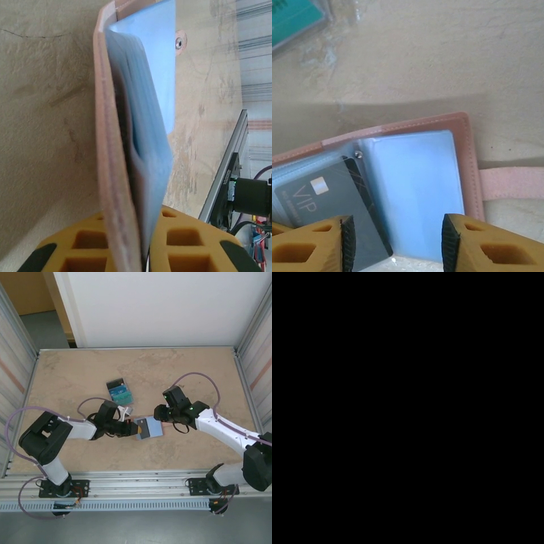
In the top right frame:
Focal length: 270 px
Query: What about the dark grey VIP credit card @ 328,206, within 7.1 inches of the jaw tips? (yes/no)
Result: yes
